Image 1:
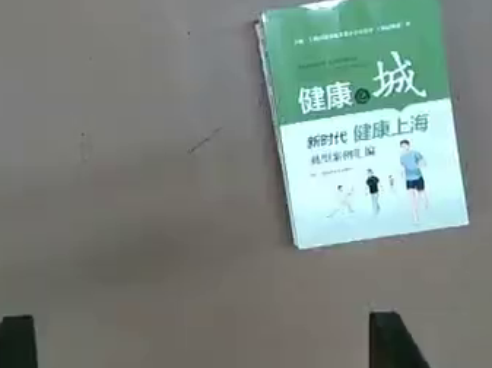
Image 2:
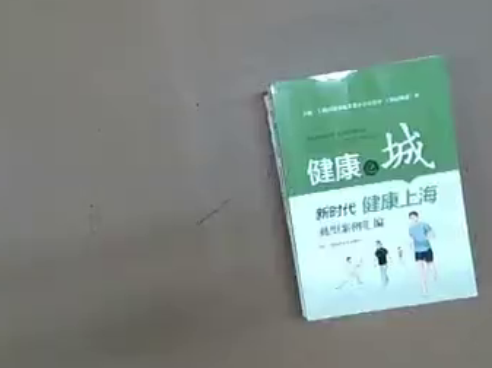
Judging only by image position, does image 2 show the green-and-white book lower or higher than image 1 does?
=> lower
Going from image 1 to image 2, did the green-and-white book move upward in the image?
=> no
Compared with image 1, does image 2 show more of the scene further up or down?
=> up
